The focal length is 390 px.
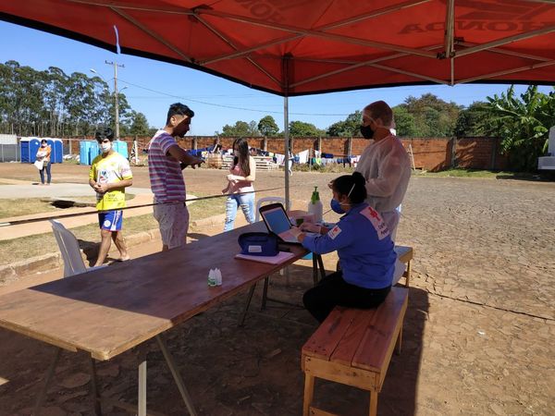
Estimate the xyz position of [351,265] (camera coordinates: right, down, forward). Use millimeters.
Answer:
(521, 404, 2744)

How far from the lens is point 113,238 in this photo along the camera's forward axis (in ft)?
16.9

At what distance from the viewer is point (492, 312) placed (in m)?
4.06

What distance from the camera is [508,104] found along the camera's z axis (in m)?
25.0

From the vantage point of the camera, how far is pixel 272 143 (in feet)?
109

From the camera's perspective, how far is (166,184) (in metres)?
3.58

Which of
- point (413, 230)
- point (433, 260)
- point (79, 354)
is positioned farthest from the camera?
point (413, 230)

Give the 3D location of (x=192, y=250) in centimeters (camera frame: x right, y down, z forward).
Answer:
(-64, 33, 297)

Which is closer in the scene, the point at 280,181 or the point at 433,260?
the point at 433,260

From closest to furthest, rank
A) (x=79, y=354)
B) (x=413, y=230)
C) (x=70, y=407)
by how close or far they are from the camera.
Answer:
(x=70, y=407) < (x=79, y=354) < (x=413, y=230)

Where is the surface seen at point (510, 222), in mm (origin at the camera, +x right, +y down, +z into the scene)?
(5174, 319, 8727)

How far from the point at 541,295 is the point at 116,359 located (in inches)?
178

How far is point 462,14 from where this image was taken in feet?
9.05

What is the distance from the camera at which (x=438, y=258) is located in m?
5.92

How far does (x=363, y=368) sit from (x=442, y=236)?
5.96 metres

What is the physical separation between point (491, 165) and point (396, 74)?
79.7 ft

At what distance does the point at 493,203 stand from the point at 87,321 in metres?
12.2

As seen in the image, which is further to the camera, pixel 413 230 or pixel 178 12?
pixel 413 230

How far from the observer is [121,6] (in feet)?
8.33

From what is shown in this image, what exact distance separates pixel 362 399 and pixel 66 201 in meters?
8.74

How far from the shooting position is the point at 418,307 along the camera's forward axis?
4164mm

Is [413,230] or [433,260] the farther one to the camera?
[413,230]

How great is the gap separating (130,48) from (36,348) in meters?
2.63
